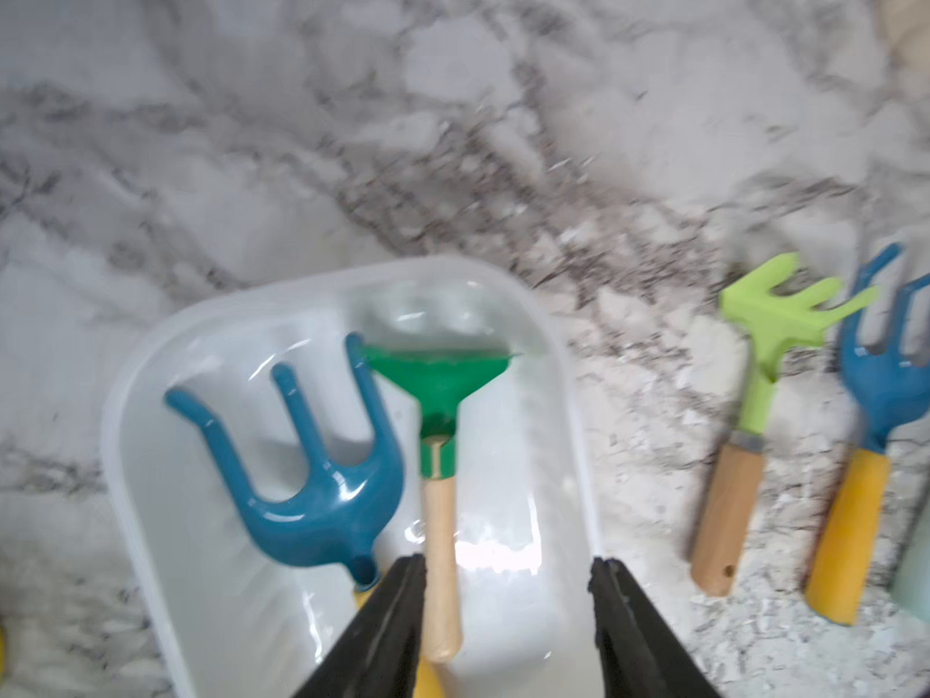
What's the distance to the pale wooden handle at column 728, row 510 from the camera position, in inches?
I'd estimate 8.7 in.
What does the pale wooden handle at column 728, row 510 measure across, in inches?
Something like 1.0 in.
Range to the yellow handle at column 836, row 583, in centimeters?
Estimated at 24.1 cm.
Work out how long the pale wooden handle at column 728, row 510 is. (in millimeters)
It's 80 mm long.
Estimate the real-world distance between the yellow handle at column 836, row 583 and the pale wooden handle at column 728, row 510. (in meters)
It comes to 0.094 m.
